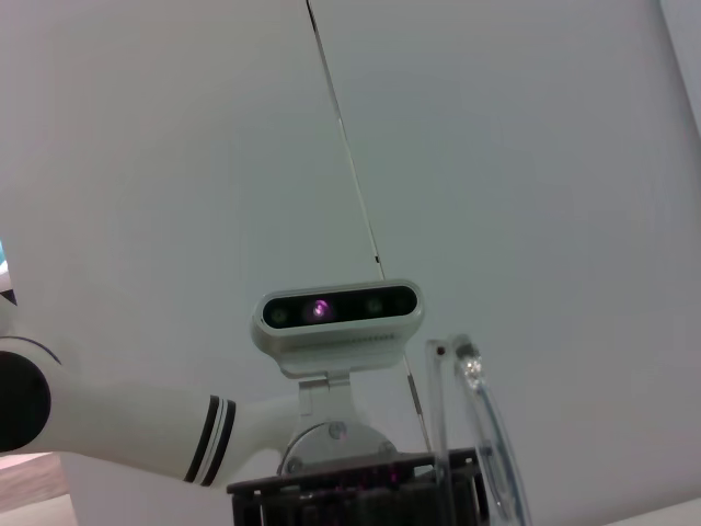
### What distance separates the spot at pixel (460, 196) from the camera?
The camera is 730 millimeters from the spot at pixel (460, 196).

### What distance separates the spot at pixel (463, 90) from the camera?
The camera is 735 millimeters from the spot at pixel (463, 90).

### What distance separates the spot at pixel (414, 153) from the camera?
The camera is 731 millimeters from the spot at pixel (414, 153).

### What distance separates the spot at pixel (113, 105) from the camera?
The camera is 725 millimeters from the spot at pixel (113, 105).

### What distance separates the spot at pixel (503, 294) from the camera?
The camera is 727 millimeters from the spot at pixel (503, 294).

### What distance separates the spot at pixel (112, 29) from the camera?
The camera is 727 millimeters from the spot at pixel (112, 29).

